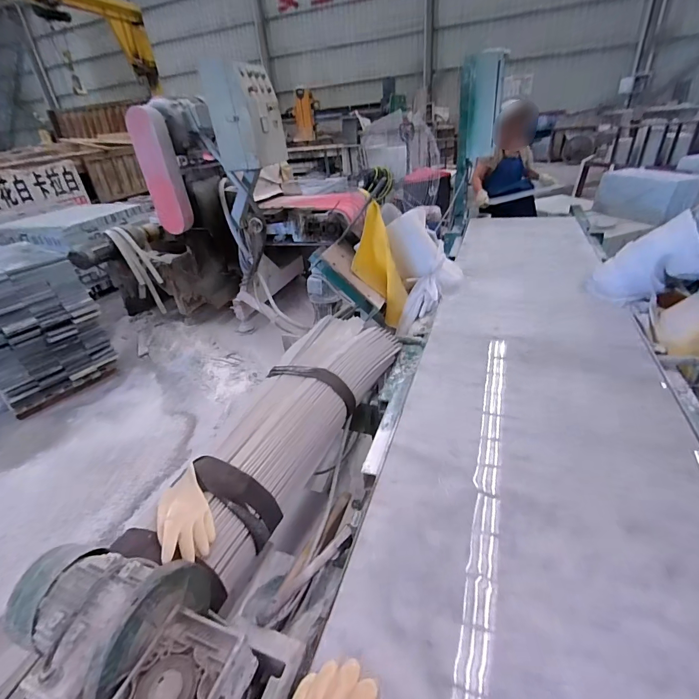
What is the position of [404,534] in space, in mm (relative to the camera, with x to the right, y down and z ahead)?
(95, 321, 658)

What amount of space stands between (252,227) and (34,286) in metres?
1.307

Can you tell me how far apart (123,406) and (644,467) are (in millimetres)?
2567

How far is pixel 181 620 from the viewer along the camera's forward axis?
54.4 centimetres

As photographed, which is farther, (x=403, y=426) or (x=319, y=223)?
(x=319, y=223)

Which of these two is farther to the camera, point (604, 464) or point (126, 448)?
point (126, 448)

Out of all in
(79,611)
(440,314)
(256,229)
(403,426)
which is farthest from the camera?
(256,229)

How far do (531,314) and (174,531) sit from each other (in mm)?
1269

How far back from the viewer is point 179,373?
2.556 meters

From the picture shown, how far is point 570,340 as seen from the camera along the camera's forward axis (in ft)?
3.866

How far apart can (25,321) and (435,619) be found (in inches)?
96.29

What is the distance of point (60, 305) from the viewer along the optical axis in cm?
216.5

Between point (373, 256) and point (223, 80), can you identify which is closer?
point (373, 256)

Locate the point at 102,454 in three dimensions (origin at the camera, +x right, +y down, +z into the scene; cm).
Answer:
(-131.8, 55.8, 202.2)

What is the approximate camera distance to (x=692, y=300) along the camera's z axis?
1.200 metres

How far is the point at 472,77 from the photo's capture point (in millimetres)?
1923

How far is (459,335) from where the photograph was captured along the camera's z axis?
1242 mm

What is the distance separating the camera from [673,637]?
0.500 meters

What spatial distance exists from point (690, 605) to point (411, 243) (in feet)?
4.017

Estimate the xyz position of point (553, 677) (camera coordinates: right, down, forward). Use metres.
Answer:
(0.256, 0.412, 0.476)

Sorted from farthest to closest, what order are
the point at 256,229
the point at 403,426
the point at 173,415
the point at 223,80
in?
the point at 256,229
the point at 173,415
the point at 223,80
the point at 403,426

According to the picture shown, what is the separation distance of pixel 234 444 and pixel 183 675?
1.867 feet

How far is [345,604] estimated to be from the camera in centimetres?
57.6
